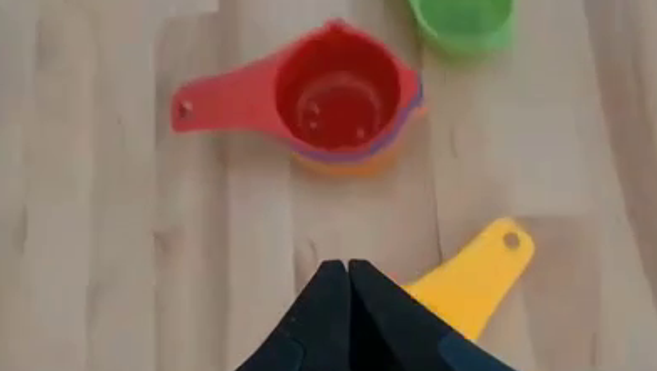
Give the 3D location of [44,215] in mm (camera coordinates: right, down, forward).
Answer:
(-196, 21, 361)

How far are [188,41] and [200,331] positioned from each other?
0.662 feet

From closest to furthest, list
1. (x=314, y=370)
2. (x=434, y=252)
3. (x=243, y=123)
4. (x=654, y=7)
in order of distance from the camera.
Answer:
(x=314, y=370) < (x=243, y=123) < (x=434, y=252) < (x=654, y=7)

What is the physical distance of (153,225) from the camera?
1.168 feet

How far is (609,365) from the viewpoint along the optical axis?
1.067 ft

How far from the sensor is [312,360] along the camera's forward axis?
0.215 feet

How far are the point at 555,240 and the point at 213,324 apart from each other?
0.720 feet

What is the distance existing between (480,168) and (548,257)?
68 millimetres

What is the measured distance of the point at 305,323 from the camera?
0.250 ft

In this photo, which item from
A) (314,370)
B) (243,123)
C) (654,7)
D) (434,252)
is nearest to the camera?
(314,370)

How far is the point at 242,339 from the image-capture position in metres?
0.337

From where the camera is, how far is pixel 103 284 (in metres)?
0.349

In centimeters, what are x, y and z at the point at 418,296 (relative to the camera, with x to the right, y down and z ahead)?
(4.9, 6.2, 30.5)

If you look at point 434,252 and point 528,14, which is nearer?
point 434,252

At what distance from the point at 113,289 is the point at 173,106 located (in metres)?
0.127

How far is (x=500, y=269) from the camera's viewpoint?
31.4 cm

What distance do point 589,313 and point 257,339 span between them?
0.201m

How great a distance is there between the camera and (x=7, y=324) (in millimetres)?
346

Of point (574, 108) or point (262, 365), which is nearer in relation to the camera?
point (262, 365)

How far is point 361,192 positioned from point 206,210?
0.102m

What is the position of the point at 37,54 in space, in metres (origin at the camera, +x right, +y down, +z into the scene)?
(-0.216, -0.097, 0.389)

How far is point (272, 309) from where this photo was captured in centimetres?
34.1
